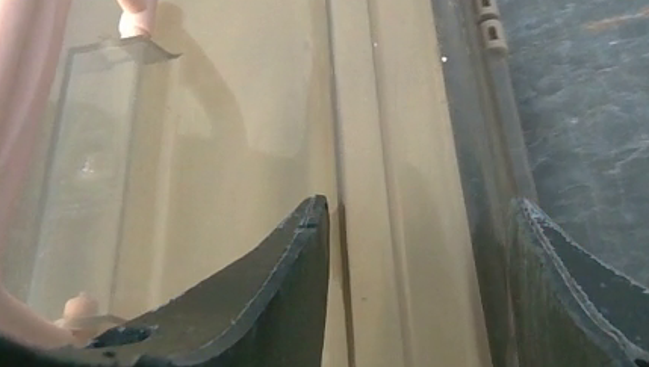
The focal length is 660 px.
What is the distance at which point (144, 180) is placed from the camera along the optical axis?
214mm

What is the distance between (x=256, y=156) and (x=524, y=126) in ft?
0.686

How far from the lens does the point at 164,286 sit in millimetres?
198

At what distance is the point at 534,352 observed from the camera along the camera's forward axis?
110 millimetres

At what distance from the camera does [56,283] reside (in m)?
0.207

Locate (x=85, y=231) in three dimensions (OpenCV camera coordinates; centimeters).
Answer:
(-7.1, 1.4, 21.2)

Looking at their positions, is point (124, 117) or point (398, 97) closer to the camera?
point (398, 97)

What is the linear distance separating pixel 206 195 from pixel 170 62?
0.052 meters

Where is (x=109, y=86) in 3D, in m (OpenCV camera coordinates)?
(-0.070, -0.033, 0.229)

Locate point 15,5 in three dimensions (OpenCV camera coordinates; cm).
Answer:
(-6.0, -3.6, 13.7)

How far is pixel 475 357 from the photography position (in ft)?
0.442

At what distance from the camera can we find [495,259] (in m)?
0.146

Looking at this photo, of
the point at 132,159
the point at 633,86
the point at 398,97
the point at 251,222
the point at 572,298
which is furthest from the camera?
the point at 633,86

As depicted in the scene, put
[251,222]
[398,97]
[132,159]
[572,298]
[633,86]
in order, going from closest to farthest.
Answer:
[572,298], [398,97], [251,222], [132,159], [633,86]

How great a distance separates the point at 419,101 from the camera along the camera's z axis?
164 mm

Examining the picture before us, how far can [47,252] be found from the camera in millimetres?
212

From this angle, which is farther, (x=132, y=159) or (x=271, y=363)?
(x=132, y=159)

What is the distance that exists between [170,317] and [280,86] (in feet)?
0.421

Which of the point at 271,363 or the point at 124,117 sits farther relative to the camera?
the point at 124,117

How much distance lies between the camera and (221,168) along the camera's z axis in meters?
0.205

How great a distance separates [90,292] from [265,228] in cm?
5.5

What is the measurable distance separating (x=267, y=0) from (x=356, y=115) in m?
0.070
